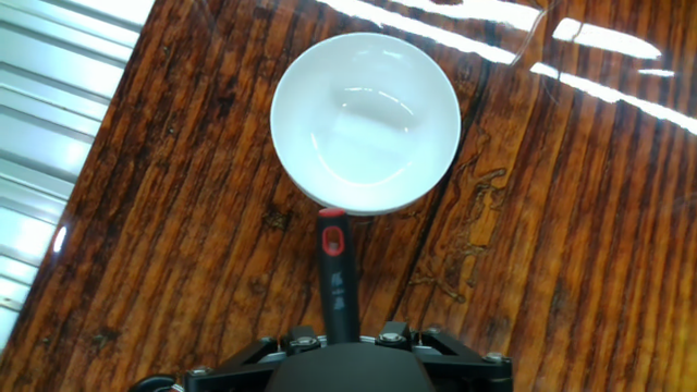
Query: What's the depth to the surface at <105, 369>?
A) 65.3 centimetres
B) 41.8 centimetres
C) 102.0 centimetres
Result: B
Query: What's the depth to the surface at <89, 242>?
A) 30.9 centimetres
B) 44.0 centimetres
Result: B
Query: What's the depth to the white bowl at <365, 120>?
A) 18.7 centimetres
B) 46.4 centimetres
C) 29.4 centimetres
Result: B
